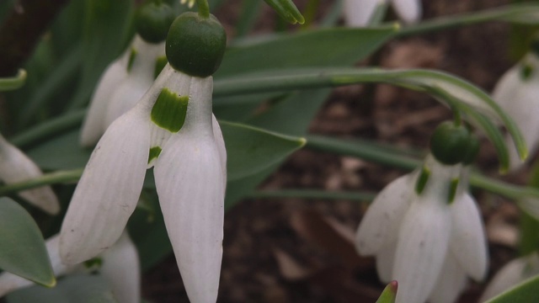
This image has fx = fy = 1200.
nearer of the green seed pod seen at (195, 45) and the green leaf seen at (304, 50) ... The green seed pod.
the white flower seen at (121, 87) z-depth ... 0.18 m.
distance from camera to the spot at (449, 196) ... 0.18 m.
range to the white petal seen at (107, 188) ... 0.14 m.
